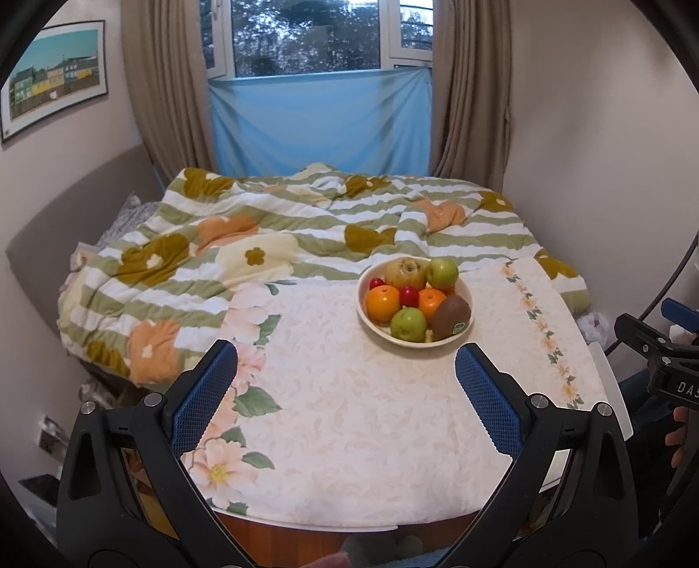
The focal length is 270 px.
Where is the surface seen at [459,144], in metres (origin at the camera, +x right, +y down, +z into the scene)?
(0.628, -0.695, 1.319)

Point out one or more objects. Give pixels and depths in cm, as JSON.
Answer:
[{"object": "cream bowl", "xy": [365, 315], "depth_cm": 39.7}, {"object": "floral cloth", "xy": [349, 414], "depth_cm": 31.1}, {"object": "striped floral quilt", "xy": [261, 244], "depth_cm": 85.2}, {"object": "tan pomegranate-like fruit", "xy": [406, 271], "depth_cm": 43.0}, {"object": "sticker", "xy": [458, 328], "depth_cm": 35.3}]

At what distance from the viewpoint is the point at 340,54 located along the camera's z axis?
1.161 meters

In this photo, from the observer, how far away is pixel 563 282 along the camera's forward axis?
22.97 inches

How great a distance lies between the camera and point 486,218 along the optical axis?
3.318 feet

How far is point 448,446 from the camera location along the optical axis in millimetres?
264

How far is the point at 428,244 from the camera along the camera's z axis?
923mm

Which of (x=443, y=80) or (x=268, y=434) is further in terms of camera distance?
(x=443, y=80)

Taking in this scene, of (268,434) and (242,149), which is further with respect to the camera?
(242,149)

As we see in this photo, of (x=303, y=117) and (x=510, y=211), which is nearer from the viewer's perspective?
(x=510, y=211)

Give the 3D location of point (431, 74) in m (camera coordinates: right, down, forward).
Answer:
(0.481, -1.115, 1.211)

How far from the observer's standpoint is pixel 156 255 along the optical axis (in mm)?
837

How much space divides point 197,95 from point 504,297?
159.0 cm

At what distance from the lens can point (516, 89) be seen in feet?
3.224

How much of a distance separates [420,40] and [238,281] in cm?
155.2

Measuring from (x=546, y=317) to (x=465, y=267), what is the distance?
0.370m

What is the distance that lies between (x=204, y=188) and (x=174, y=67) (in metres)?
0.788

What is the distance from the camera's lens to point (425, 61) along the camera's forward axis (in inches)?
45.79
